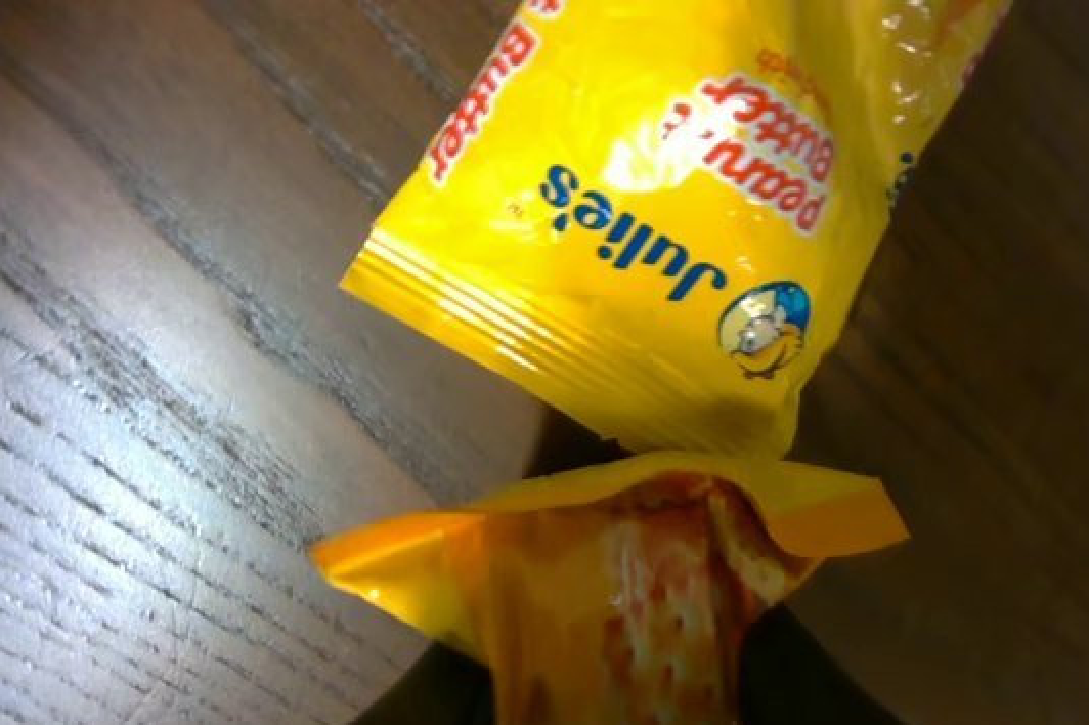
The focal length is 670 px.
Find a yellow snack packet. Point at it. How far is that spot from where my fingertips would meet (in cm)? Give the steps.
Where the fingertips would meet: at (612, 610), depth ≈ 9.5 cm
Yellow snack packet: at (623, 242), depth ≈ 7.7 cm
Ahead = object depth − fingertip depth = 7.7 − 9.5 = -1.8 cm
Right of the fingertips ≈ 0.1 cm
Down from the fingertips ≈ -4.9 cm
Distance = √(ahead² + right² + down²) = √((-1.8)² + 0.1² + (-4.9)²) = 5.2 cm
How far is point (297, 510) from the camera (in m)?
0.10
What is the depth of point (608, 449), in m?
0.10
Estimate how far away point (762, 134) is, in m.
0.07
